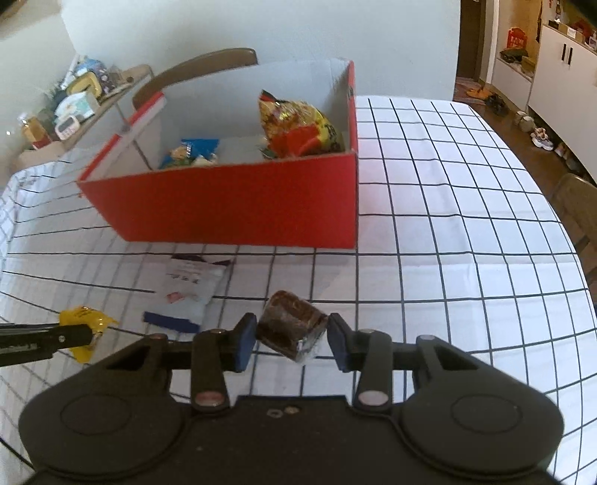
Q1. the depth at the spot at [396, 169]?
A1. 0.305 m

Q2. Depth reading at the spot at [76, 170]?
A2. 0.485 m

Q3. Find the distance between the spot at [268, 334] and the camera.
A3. 0.136 m

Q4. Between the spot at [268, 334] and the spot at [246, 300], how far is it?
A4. 0.106 m

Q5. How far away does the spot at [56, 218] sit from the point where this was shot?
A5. 0.392 m

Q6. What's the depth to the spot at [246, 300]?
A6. 0.238 m

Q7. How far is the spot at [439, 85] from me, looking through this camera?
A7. 0.911 m

